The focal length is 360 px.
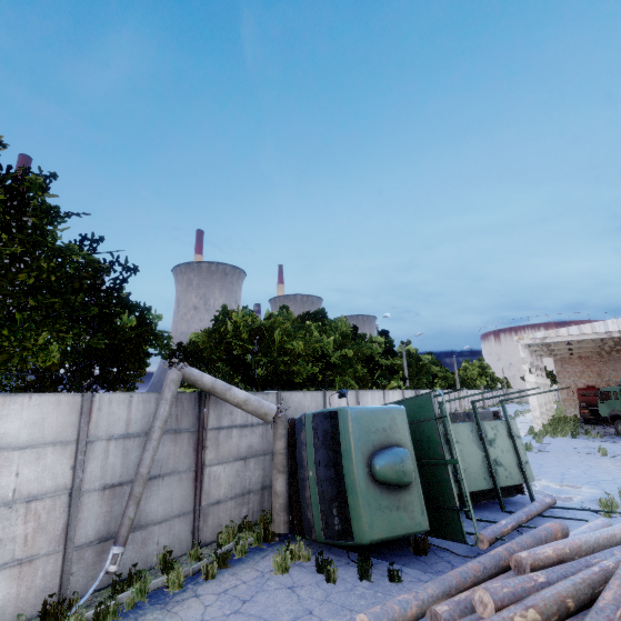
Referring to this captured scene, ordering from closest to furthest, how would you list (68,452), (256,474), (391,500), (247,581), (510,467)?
1. (68,452)
2. (247,581)
3. (391,500)
4. (256,474)
5. (510,467)

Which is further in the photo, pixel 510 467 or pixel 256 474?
pixel 510 467

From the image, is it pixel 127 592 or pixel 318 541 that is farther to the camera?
pixel 318 541

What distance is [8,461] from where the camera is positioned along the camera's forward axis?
6.15 metres

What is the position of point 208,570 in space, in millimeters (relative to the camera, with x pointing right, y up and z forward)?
(-2138, -5382, 7490)

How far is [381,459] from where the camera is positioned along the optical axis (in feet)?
26.9

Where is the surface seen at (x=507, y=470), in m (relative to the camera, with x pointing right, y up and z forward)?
(6.51, -5.33, 12.40)

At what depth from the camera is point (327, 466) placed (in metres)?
9.03

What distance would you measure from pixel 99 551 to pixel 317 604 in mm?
4366

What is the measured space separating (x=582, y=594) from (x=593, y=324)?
31379mm

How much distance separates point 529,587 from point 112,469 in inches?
301

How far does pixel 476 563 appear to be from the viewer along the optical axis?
620 centimetres

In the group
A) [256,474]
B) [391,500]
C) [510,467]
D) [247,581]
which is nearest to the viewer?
[247,581]

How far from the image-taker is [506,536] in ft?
32.0

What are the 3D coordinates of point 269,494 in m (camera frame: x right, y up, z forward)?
(-1.29, -5.64, 11.05)

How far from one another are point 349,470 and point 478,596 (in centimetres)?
340

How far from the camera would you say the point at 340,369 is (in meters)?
18.6

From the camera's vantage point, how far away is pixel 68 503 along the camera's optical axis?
22.3 ft

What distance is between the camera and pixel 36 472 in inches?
254

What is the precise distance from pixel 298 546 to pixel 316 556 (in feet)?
2.50

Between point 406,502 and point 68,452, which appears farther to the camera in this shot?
point 406,502

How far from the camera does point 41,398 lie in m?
6.70

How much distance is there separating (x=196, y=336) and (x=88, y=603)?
1071 cm
